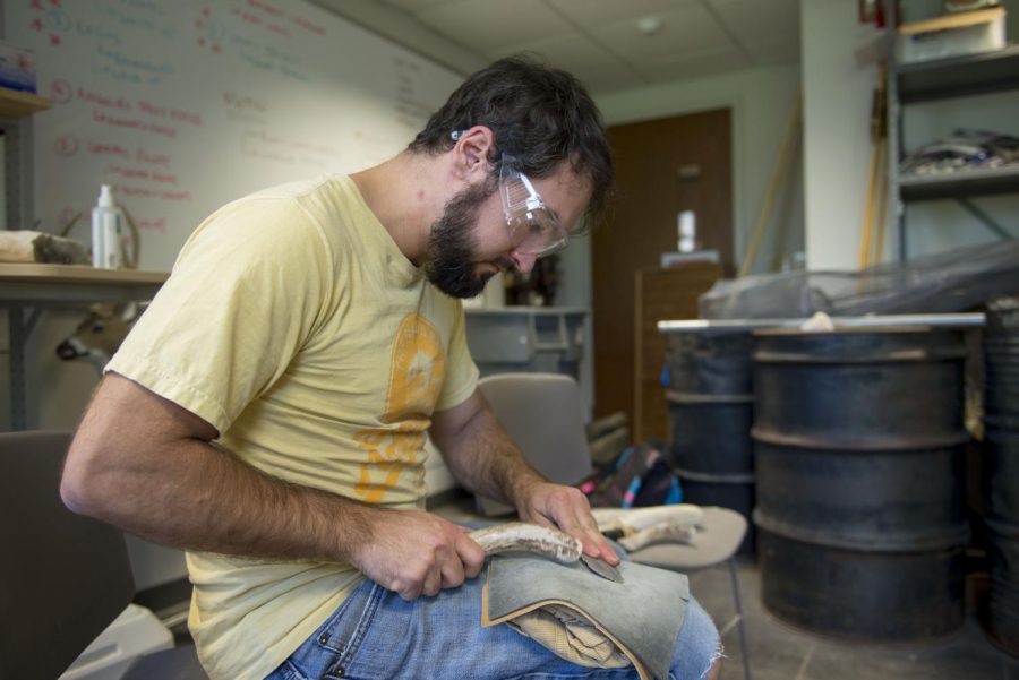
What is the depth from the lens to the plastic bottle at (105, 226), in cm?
213.9
